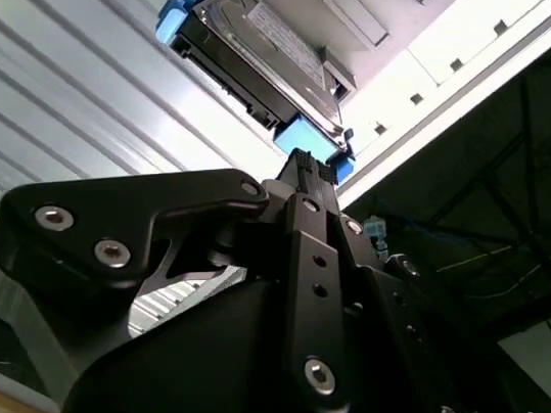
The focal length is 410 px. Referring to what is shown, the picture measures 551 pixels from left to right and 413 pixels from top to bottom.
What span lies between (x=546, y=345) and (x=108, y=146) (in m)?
1.623

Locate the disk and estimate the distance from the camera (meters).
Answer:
(255, 47), 0.197 meters

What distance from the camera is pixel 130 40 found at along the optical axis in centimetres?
33.4

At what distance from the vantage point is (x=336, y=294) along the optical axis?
0.282 feet

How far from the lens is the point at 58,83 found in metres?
0.357

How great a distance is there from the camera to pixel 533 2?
0.299 metres

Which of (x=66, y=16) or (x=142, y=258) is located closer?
(x=142, y=258)

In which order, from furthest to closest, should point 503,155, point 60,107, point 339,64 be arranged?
point 503,155, point 60,107, point 339,64

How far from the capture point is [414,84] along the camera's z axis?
339 millimetres

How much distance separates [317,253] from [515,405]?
5.2 centimetres

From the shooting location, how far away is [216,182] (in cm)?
10.8

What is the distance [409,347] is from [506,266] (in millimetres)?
1587

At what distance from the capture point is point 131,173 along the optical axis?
1.329ft

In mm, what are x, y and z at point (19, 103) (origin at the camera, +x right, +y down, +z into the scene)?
(-235, -95, 370)

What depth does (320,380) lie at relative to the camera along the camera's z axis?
6.4 centimetres

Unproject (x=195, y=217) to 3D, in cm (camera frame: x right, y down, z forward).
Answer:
(-1.9, 0.3, 9.7)

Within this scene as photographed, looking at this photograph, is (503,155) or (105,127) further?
(503,155)

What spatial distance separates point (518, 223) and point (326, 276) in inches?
46.84
